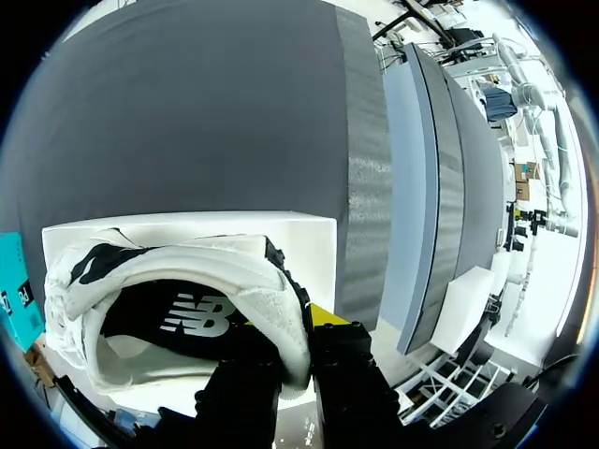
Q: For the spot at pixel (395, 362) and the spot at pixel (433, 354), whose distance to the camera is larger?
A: The spot at pixel (433, 354).
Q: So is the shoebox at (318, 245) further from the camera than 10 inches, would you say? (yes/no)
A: No.
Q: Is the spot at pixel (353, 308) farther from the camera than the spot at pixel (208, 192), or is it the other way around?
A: The spot at pixel (353, 308).
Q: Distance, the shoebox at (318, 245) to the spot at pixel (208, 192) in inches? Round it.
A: 8 inches.
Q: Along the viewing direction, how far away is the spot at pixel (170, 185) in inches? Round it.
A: 10 inches.
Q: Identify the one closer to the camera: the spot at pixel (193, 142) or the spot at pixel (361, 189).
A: The spot at pixel (193, 142).
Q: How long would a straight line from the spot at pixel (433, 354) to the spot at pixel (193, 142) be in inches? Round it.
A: 161 inches.
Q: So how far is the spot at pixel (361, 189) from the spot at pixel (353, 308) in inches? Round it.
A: 10 inches.
